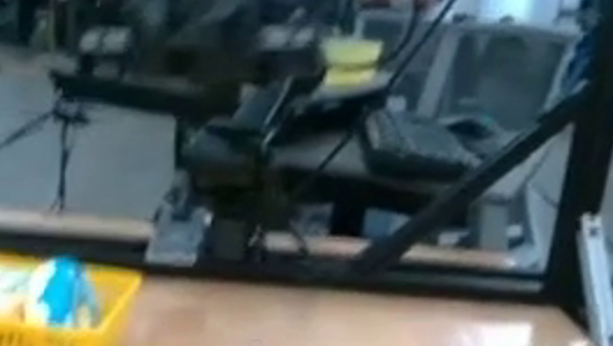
**Which one's nearer, the point at (94,235) or the point at (307,328)?**
Of the point at (307,328) and the point at (94,235), the one nearer the lens is the point at (307,328).

**The point at (323,303) — depth, in inches?**
The point at (323,303) sits 29 inches from the camera.

**Please tell me the depth of the point at (303,254) as seen from the camera. Give it in inches.**
The point at (303,254) is at a depth of 32 inches.

**From the camera, how far is the point at (544,121), in inches?**
From the lens, the point at (544,121) is about 30 inches away.

